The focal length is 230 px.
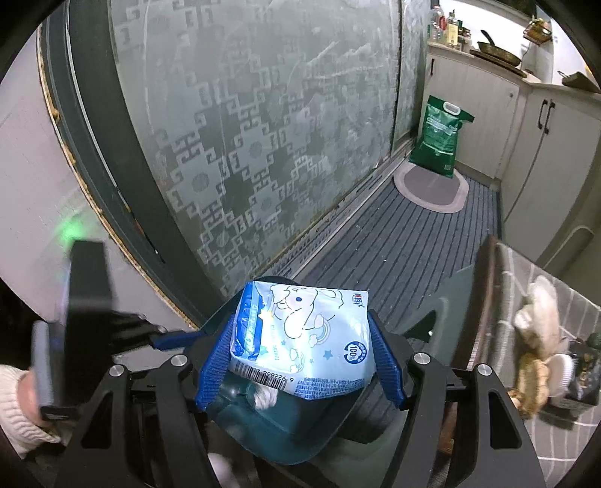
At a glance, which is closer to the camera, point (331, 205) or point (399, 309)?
point (399, 309)

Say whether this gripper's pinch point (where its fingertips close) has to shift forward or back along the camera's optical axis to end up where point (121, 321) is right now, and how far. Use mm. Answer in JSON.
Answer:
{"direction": "forward", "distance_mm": 27}

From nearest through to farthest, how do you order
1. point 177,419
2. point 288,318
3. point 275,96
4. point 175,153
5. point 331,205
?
1. point 177,419
2. point 288,318
3. point 175,153
4. point 275,96
5. point 331,205

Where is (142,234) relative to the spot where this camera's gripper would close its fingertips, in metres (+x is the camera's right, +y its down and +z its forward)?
(-0.199, -0.060, 0.112)

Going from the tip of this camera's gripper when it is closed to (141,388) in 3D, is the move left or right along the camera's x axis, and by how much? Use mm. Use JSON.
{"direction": "left", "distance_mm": 59}

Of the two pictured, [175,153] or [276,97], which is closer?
[175,153]

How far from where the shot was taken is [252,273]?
1.671 feet

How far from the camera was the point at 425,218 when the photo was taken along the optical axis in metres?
0.83

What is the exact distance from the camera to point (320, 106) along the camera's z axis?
1.347ft

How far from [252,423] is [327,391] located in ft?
1.51

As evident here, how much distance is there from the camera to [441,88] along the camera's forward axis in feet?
2.66

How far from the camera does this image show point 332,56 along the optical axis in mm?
349

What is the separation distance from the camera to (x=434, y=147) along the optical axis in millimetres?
973

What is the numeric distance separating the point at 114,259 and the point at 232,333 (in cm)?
19.7

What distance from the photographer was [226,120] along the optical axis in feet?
0.90

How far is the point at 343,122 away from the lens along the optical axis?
51.0 centimetres

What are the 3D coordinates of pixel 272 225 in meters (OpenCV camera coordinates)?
(-0.059, -0.059, 0.486)

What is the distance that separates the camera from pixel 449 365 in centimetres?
11.8

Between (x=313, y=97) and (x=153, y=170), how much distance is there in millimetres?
330

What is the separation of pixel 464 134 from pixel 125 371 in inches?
57.64

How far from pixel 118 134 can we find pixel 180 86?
94 millimetres

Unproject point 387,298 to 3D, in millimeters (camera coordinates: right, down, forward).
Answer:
(250, 128, 619)

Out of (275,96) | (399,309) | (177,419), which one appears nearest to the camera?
(177,419)

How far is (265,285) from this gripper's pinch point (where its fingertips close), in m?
0.03

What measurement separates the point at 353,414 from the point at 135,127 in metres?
0.65

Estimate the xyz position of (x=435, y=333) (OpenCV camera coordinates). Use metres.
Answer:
(0.130, 0.077, 0.184)

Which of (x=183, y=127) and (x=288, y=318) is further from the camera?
(x=183, y=127)
